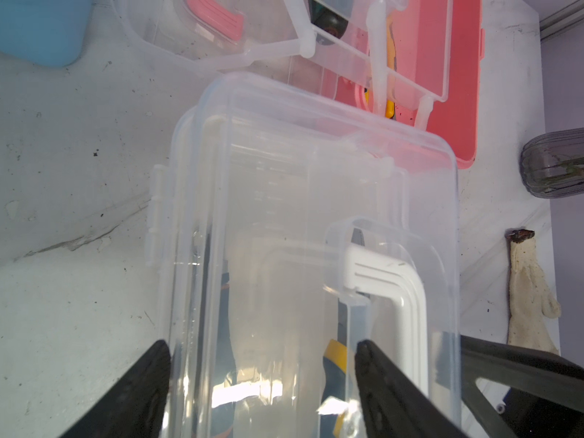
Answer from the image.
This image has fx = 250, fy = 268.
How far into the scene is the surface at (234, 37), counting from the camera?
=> 21.8 cm
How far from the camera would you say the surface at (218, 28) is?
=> 21.2 cm
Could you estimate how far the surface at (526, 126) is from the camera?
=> 49.0 cm
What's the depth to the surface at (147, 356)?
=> 8.1 cm
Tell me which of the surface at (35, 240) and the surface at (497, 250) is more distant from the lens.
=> the surface at (497, 250)
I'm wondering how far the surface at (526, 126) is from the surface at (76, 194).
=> 67.9 cm
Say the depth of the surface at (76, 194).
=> 15.7 cm
